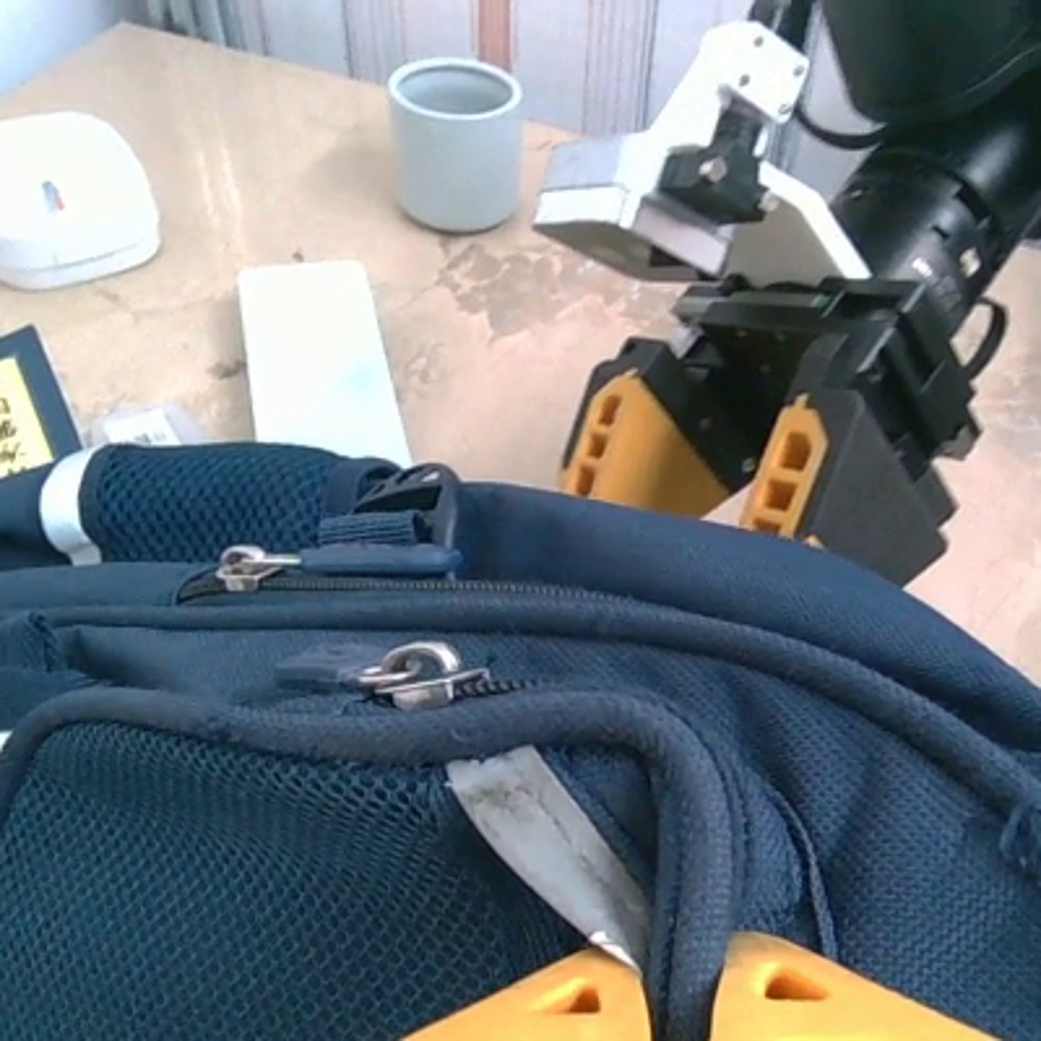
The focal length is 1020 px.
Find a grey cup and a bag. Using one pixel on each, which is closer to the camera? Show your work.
Grey cup: pixel (454, 105), depth ≈ 60.8 cm
Bag: pixel (170, 865), depth ≈ 11.8 cm
Comparison: 11.8 < 60.8
Closer: bag
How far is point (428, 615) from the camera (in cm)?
14.5
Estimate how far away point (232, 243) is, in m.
0.580
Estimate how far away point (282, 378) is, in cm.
47.7
